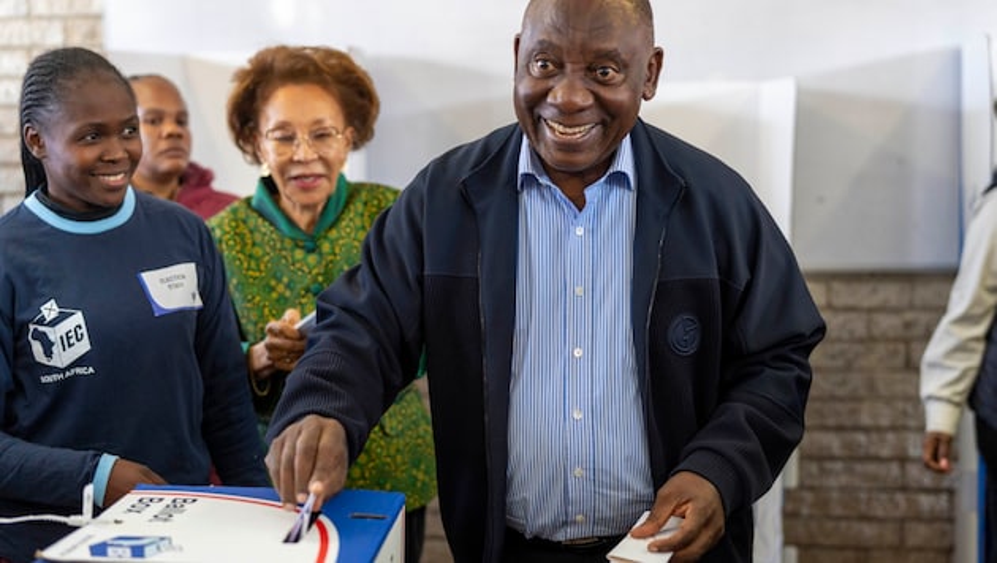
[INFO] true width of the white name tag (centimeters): 8
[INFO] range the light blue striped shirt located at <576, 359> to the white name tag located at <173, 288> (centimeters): 62
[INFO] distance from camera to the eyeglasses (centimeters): 297
